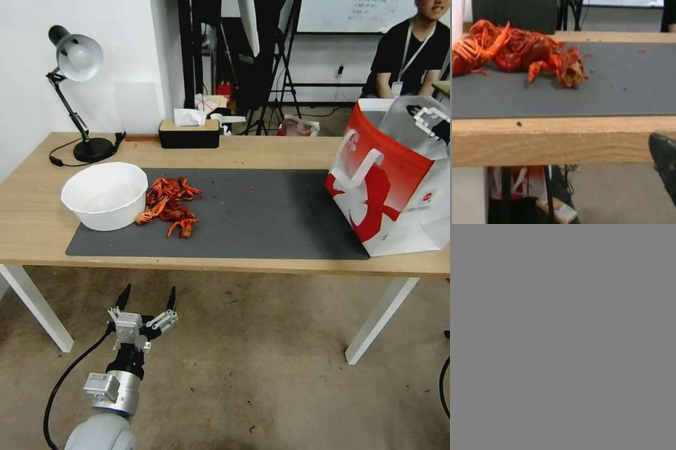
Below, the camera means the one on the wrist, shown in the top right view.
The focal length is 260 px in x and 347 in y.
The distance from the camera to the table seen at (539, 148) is 202 millimetres.
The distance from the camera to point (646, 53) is 504 millimetres.
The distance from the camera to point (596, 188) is 1645 millimetres.
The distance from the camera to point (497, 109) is 224 millimetres.
